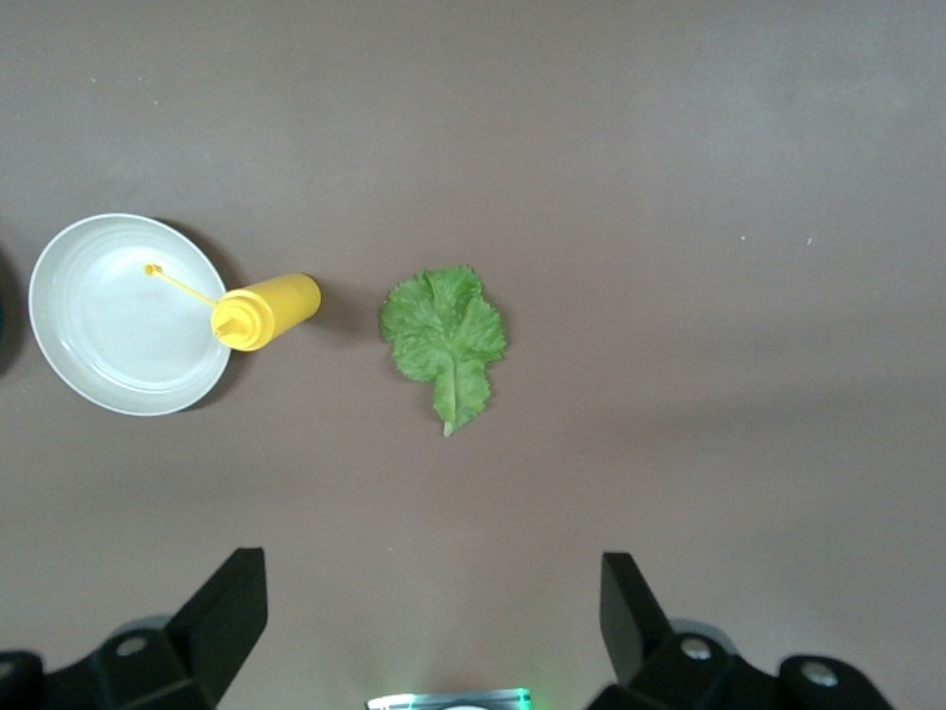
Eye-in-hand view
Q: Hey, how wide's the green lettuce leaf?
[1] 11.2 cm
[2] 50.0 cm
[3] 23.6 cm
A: [1]
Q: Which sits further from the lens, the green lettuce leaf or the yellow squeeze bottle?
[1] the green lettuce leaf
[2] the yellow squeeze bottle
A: [1]
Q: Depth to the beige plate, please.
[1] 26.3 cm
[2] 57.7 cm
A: [2]
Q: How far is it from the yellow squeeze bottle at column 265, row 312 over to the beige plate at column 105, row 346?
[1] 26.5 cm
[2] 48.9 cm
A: [1]
